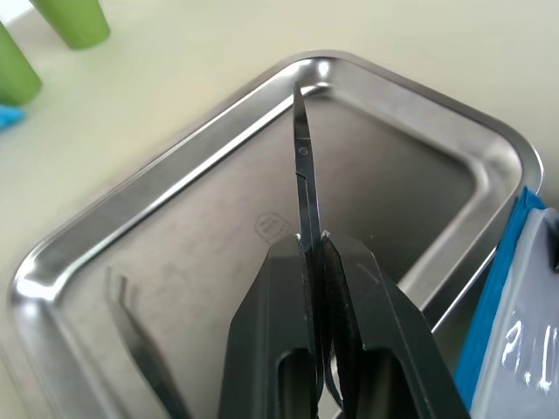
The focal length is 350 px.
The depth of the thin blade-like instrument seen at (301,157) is 0.11 m.
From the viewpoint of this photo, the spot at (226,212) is 0.25 m away.
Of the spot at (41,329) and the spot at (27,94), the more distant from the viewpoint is the spot at (27,94).
